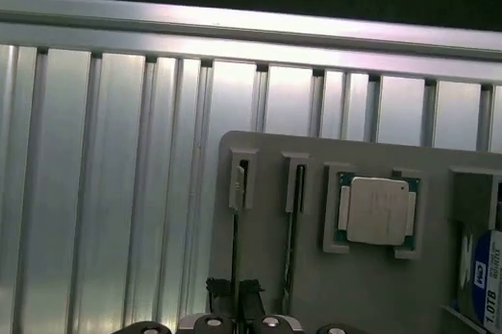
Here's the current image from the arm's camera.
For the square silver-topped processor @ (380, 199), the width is 37 mm.
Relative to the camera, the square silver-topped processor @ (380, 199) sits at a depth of 241 mm.
